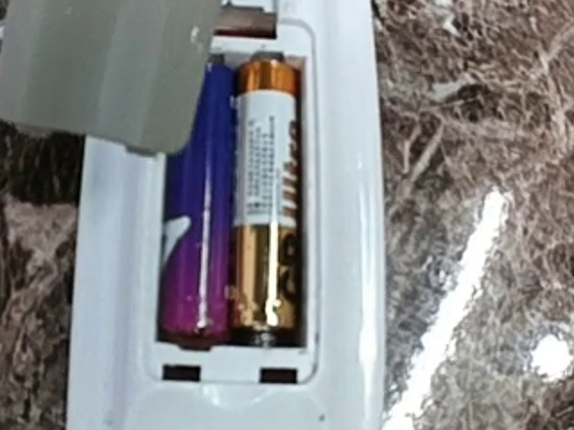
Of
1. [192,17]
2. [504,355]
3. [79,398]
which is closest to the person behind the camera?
[192,17]

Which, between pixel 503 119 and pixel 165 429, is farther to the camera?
pixel 503 119

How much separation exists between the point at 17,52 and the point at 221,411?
0.05 m

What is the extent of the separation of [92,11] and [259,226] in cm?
4.3

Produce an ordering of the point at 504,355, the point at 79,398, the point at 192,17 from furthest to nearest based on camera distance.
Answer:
1. the point at 504,355
2. the point at 79,398
3. the point at 192,17

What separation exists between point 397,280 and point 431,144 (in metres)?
0.03

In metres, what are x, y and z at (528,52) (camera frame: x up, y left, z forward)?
(0.035, -0.054, 0.127)

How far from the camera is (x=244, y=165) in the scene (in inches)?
3.71

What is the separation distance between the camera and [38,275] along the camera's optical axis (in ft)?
0.34

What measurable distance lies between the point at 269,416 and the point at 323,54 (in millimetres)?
58

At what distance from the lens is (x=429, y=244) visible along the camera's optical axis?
114mm

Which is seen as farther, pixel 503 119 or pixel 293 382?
pixel 503 119

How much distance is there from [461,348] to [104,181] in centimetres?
7.0

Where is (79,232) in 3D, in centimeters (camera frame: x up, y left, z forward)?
(-0.3, 3.2, 9.2)

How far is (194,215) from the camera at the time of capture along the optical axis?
0.297 ft

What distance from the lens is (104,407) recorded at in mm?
84

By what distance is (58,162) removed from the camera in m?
0.11

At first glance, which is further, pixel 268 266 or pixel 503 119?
pixel 503 119

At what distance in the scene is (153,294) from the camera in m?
0.09

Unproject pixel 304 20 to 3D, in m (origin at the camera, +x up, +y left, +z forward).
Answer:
(0.033, -0.003, 0.101)

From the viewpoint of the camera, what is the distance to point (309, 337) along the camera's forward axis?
8.9 centimetres

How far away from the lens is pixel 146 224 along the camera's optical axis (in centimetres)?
9.0
